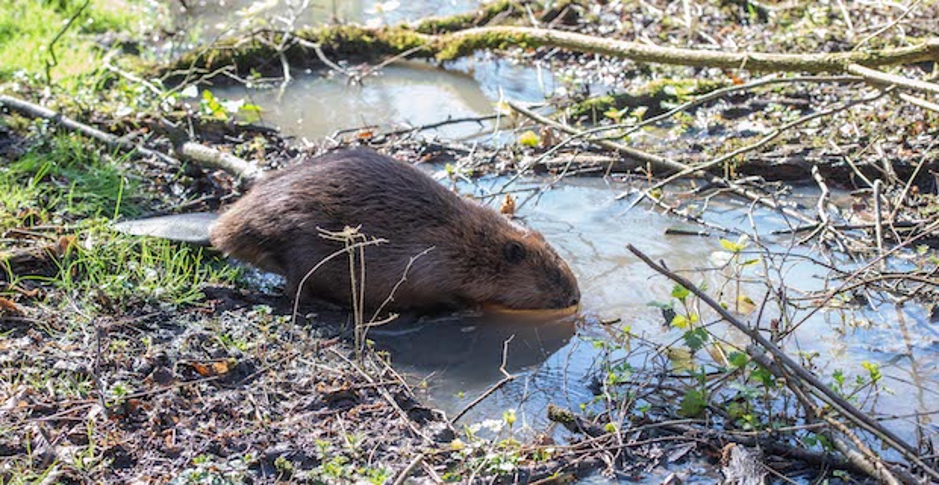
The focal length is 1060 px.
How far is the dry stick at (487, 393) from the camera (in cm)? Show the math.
Endpoints: (513, 336), (451, 425)
Physical size ≈ 31.7 cm
Apparent size = √((513 − 451)² + (425 − 336)²) = 108 px
Depth = focal length × physical size ÷ apparent size = 1060 × 31.7 ÷ 108 = 311.1 cm
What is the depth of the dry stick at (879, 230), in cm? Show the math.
Endpoints: (876, 179), (882, 270)
Physical size ≈ 34.2 cm
Apparent size = √((882 − 876)² + (270 − 179)²) = 91 px
Depth = focal length × physical size ÷ apparent size = 1060 × 34.2 ÷ 91 = 398.4 cm
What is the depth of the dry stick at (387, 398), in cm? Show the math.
Endpoints: (334, 348), (429, 442)
Physical size ≈ 40.1 cm
Apparent size = √((429 − 334)² + (442 − 348)²) = 134 px
Depth = focal length × physical size ÷ apparent size = 1060 × 40.1 ÷ 134 = 317.2 cm
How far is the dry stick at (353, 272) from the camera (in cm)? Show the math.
Endpoints: (293, 289), (396, 289)
Physical size ≈ 35.5 cm
Apparent size = 396 − 293 = 103 px
Depth = focal length × physical size ÷ apparent size = 1060 × 35.5 ÷ 103 = 365.3 cm
